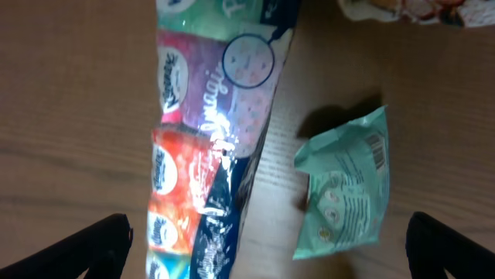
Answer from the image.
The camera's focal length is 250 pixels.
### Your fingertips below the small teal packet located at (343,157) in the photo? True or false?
true

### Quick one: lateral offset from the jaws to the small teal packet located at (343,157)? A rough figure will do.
right 0.06 m

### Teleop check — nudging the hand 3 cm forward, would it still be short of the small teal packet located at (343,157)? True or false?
true

